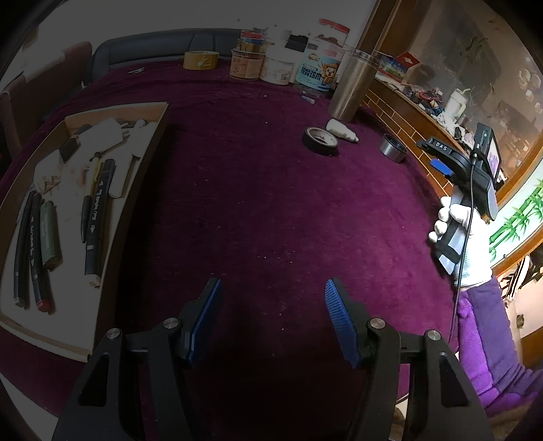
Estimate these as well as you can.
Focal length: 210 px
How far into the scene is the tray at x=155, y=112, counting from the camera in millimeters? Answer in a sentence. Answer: The tray at x=155, y=112 has a depth from the camera of 225 mm.
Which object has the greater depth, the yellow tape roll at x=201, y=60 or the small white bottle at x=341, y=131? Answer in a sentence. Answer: Between the yellow tape roll at x=201, y=60 and the small white bottle at x=341, y=131, the one lying at greater depth is the yellow tape roll.
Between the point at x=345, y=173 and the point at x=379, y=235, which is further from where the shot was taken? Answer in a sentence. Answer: Of the point at x=379, y=235 and the point at x=345, y=173, the camera is farther from the point at x=345, y=173.
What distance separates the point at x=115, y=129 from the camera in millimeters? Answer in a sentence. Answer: Measured from the camera, the point at x=115, y=129 is 187 mm away.
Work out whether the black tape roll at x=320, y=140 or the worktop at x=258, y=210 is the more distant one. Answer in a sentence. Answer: Between the worktop at x=258, y=210 and the black tape roll at x=320, y=140, the one that lies farther from the camera is the black tape roll.
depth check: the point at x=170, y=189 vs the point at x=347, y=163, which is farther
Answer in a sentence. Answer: Of the point at x=170, y=189 and the point at x=347, y=163, the more remote from the camera is the point at x=347, y=163.
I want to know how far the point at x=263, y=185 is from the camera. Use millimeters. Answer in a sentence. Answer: The photo places the point at x=263, y=185 at a depth of 225 mm.
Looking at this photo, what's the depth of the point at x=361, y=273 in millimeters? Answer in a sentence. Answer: The point at x=361, y=273 appears at a camera distance of 192 mm.
